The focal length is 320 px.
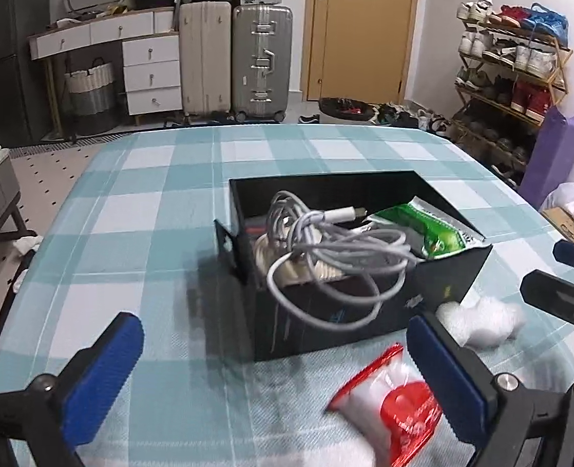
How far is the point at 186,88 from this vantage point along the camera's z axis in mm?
1654

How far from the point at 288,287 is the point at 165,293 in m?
0.128

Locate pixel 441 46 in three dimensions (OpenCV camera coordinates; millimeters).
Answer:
(1193, -1400, 1877)

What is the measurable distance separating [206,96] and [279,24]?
23.86 inches

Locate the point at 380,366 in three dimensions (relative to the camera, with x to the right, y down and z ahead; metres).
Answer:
(0.060, 0.085, 0.184)

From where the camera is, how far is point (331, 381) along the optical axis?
0.628ft

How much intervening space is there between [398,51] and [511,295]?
8.450 ft

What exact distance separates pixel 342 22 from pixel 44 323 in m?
2.510

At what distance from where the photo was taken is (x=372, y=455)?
0.150 metres

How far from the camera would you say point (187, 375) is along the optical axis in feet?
0.608

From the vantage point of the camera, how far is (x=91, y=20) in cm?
123.3

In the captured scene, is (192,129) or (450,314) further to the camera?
(192,129)

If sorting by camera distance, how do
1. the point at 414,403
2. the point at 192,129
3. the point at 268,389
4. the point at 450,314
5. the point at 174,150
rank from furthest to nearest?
the point at 192,129, the point at 174,150, the point at 450,314, the point at 268,389, the point at 414,403

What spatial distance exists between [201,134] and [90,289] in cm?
36.3

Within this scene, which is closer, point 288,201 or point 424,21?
point 288,201

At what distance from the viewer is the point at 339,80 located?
2.279m

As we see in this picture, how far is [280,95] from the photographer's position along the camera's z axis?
5.877ft

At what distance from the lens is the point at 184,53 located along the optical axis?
1.516 meters

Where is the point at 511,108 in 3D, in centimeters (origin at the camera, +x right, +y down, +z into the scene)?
(112.4, -60.4, 118.3)

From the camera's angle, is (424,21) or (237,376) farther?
(424,21)

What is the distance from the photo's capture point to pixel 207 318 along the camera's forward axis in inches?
8.86

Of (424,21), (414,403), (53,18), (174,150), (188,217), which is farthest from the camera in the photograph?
(424,21)

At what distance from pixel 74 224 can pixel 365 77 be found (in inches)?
99.42
